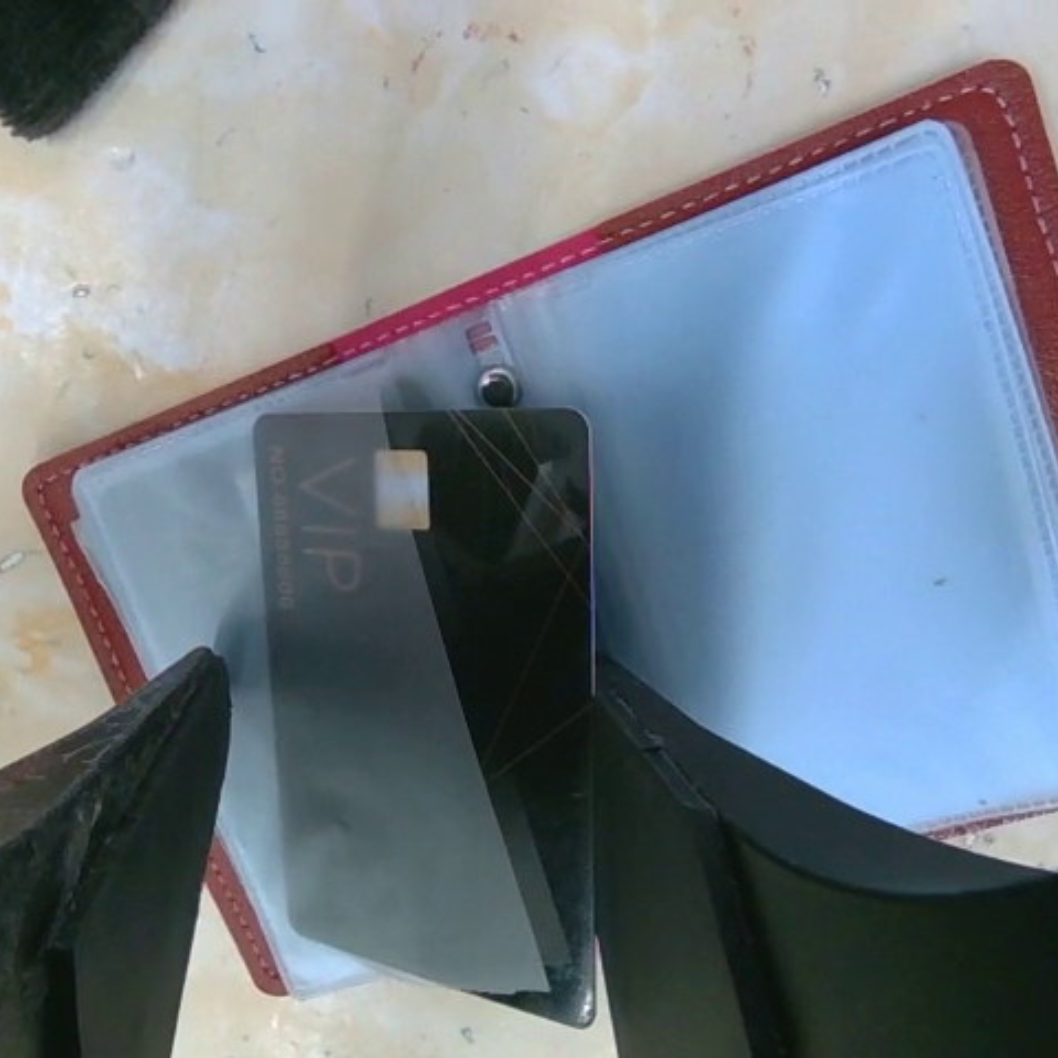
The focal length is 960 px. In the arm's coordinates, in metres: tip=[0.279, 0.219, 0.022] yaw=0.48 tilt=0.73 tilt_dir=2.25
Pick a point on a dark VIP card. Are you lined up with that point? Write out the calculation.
Dark VIP card: at (426, 664)
Going straight down, the gripper lands at: (400, 666)
Offset right in the picture ≈ 0.006 m
Offset up in the picture ≈ 0.003 m
Picture right, in the arm's axes = (cos(yaw), sin(yaw)) = (cos(0.48), sin(0.48)) = (0.887, 0.462)
Picture up, in the arm's axes = (-sin(yaw), cos(yaw)) = (-0.462, 0.887)
Move = offset right × picture right + offset up × picture up = 0.006 × (0.887, 0.462) + 0.003 × (-0.462, 0.887) = (0.004, 0.005) m
New position = tip + move = (0.279, 0.219) + (0.004, 0.005) = (0.283, 0.224) m
Distance to move = √(0.004² + 0.005²) = 0.006 m
Lined up (within 0.02 m)? 0.006 < 0.02, so yes
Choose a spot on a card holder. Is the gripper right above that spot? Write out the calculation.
Card holder: at (858, 463)
Going straight down, the gripper lands at: (400, 666)
Offset right in the picture ≈ 0.066 m
Offset up in the picture ≈ 0.032 m
Picture right, in the arm's axes = (cos(yaw), sin(yaw)) = (cos(0.48), sin(0.48)) = (0.887, 0.462)
Picture up, in the arm's axes = (-sin(yaw), cos(yaw)) = (-0.462, 0.887)
Move = offset right × picture right + offset up × picture up = 0.066 × (0.887, 0.462) + 0.032 × (-0.462, 0.887) = (0.044, 0.059) m
New position = tip + move = (0.279, 0.219) + (0.044, 0.059) = (0.323, 0.278) m
Distance to move = √(0.044² + 0.059²) = 0.074 m
Lined up (within 0.02 m)? 0.074 ≥ 0.02, so no
